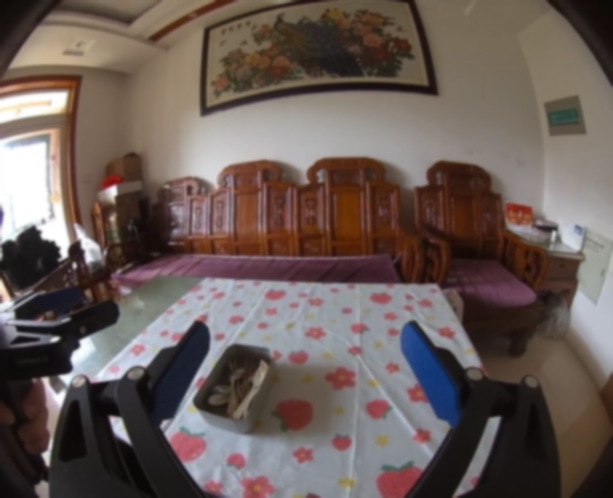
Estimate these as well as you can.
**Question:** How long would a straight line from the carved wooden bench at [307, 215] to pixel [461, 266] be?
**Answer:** 3.4 ft

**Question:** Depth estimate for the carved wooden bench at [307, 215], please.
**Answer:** 5.1 ft

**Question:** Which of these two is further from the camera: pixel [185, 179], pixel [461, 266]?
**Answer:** pixel [185, 179]

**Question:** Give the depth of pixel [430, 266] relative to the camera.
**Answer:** 3.6 ft

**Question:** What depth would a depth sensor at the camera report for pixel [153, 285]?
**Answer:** 3.2 ft

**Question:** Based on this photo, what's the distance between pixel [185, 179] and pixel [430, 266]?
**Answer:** 6.2 ft

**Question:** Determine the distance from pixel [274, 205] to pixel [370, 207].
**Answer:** 2.1 ft

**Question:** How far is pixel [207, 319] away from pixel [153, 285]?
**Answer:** 1.7 ft

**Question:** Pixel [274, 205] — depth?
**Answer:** 5.2 ft

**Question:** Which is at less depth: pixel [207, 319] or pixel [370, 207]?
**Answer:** pixel [207, 319]

